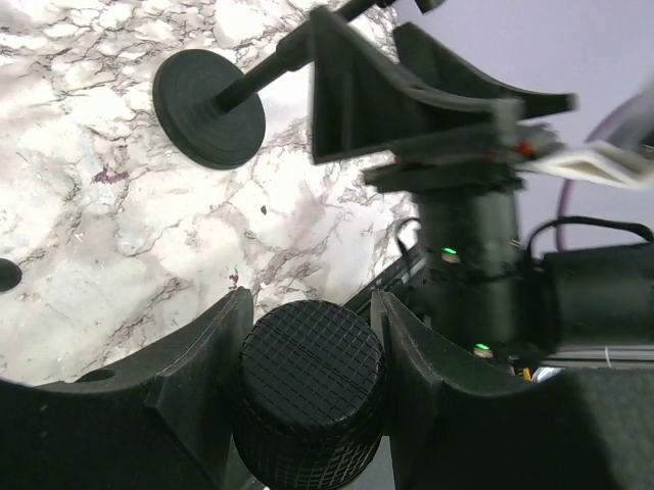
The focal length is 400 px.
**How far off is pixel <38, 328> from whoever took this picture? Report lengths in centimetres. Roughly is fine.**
Pixel <38, 328> sits about 25 centimetres away.

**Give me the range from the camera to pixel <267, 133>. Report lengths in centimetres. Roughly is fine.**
Close to 43 centimetres.

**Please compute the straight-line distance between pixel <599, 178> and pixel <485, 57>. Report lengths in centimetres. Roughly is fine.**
Around 59 centimetres, point to point.

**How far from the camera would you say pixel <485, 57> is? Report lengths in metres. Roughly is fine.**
That's 0.67 metres.

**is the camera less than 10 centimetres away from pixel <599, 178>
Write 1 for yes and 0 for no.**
0

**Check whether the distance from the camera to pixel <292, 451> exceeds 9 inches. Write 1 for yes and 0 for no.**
0

